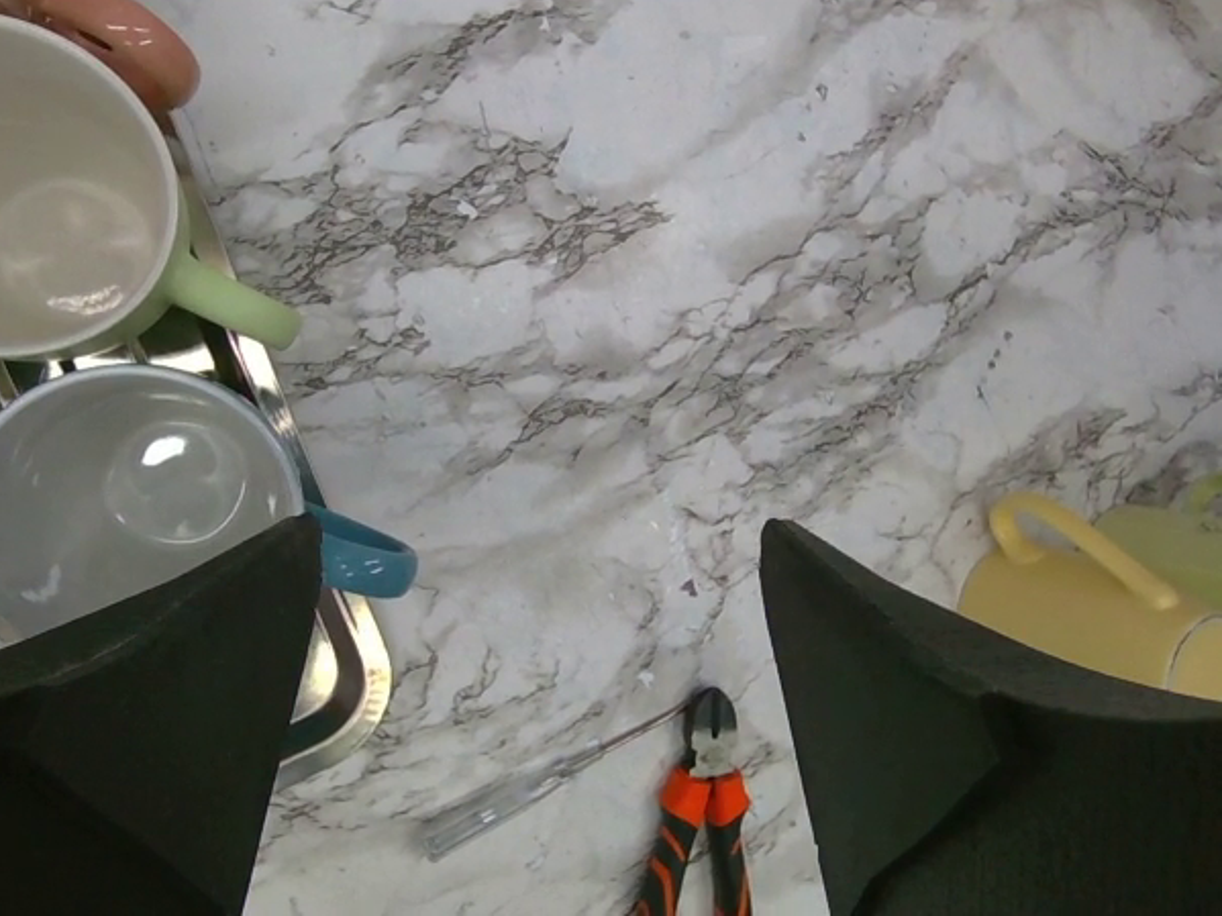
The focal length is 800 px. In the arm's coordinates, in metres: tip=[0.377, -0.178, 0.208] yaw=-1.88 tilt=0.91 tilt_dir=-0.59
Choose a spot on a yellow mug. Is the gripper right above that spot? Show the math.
Yellow mug: pixel (1084, 604)
Where the gripper would land: (403, 476)
Gap right in the image ~ 0.308 m
Gap up in the image ~ -0.063 m
Image right, in the arm's axes = (cos(yaw), sin(yaw)) = (cos(-1.88), sin(-1.88)) = (-0.304, -0.953)
Image up, in the arm's axes = (-sin(yaw), cos(yaw)) = (0.953, -0.304)
Move = gap right * image right + gap up * image up = 0.308 * (-0.304, -0.953) + (-0.063) * (0.953, -0.304) = (-0.154, -0.274) m
Target = tip + move = (0.377, -0.178) + (-0.154, -0.274) = (0.223, -0.452) m
Length of the move = sqrt((-0.154)**2 + (-0.274)**2) = 0.314 m
Lined up (within 0.02 m)? 0.314 >= 0.02, so no
